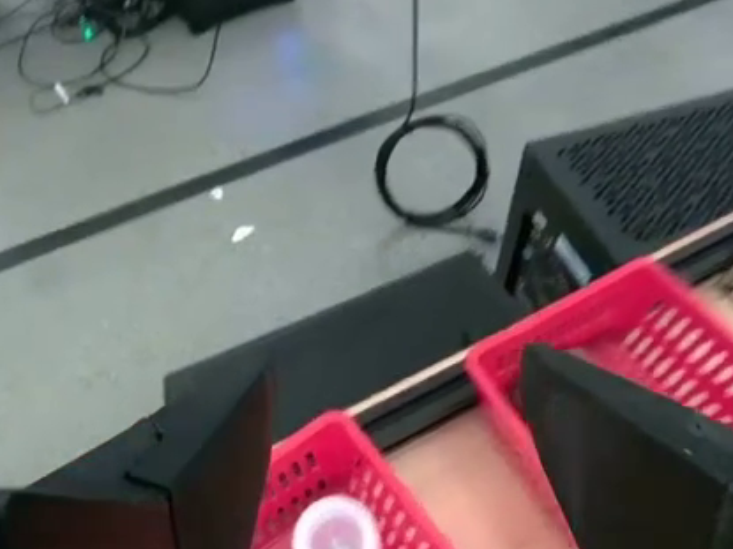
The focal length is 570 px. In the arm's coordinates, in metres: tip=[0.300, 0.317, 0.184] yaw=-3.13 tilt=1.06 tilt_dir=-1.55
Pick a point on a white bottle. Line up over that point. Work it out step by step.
White bottle: pixel (336, 541)
Where the gripper would land: (384, 543)
Error right in the image ≈ -0.017 m
Error up in the image ≈ 0.001 m
Image right, in the arm's axes = (cos(yaw), sin(yaw)) = (cos(-3.13), sin(-3.13)) = (-1.000, -0.012)
Image up, in the arm's axes = (-sin(yaw), cos(yaw)) = (0.012, -1.000)
Move = error right · image right + error up · image up = -0.017 · (-1.000, -0.012) + 0.001 · (0.012, -1.000) = (0.017, -0.001) m
Target = tip + move = (0.300, 0.317) + (0.017, -0.001) = (0.317, 0.316) m
Distance to move = √(0.017² + (-0.001)²) = 0.017 m
Lined up before the move (within 0.02 m)? 0.017 < 0.02, so yes
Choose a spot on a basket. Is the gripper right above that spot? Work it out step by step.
Basket: pixel (329, 461)
Where the gripper would land: (384, 543)
Error right in the image ≈ -0.021 m
Error up in the image ≈ 0.040 m
Image right, in the arm's axes = (cos(yaw), sin(yaw)) = (cos(-3.13), sin(-3.13)) = (-1.000, -0.012)
Image up, in the arm's axes = (-sin(yaw), cos(yaw)) = (0.012, -1.000)
Move = error right · image right + error up · image up = -0.021 · (-1.000, -0.012) + 0.040 · (0.012, -1.000) = (0.021, -0.040) m
Target = tip + move = (0.300, 0.317) + (0.021, -0.040) = (0.321, 0.277) m
Distance to move = √(0.021² + (-0.040)²) = 0.045 m
Lined up (within 0.02 m)? 0.045 ≥ 0.02, so no
